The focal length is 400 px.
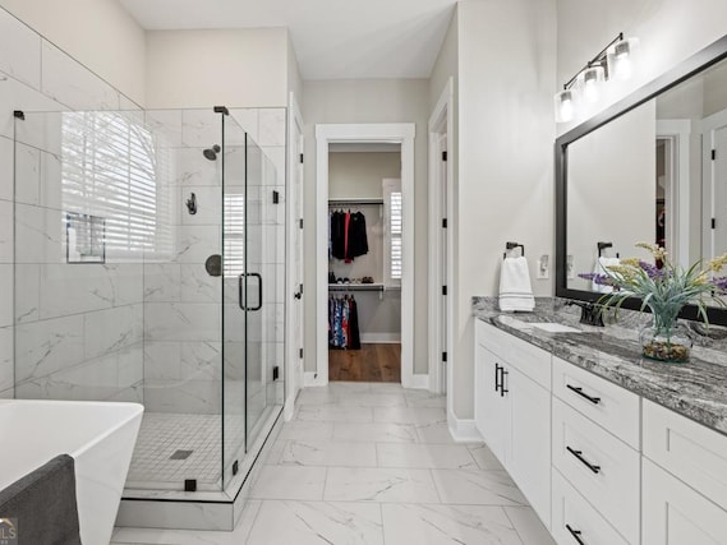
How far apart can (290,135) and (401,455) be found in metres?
2.43

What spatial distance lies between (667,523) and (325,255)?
3049 millimetres

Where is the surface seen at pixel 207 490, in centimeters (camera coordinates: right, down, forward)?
(-73, 102, 184)

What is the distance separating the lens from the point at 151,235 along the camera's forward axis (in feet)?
7.80

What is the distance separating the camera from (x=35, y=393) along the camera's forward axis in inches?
71.4

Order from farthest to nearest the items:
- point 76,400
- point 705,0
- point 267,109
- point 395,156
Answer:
point 395,156 → point 267,109 → point 76,400 → point 705,0

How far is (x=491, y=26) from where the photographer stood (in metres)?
2.71

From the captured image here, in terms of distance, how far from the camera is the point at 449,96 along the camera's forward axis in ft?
9.49

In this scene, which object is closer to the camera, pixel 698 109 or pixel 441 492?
pixel 698 109

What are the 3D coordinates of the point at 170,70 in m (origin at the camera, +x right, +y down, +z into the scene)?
(-1.49, -1.56, 3.03)

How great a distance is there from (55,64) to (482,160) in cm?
252

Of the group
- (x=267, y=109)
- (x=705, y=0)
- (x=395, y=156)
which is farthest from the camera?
(x=395, y=156)

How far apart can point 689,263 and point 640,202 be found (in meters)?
0.42

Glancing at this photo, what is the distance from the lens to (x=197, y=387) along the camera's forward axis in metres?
2.26

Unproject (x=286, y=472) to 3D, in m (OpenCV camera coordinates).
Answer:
(-0.44, 1.14, 2.26)

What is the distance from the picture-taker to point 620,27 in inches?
84.2

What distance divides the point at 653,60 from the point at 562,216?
37.3 inches

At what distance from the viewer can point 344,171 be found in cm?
588

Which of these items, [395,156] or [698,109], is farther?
[395,156]

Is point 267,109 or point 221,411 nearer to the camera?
point 221,411

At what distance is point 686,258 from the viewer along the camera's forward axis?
1.68 m

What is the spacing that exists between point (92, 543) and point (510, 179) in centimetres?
280

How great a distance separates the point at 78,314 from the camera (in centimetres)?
201
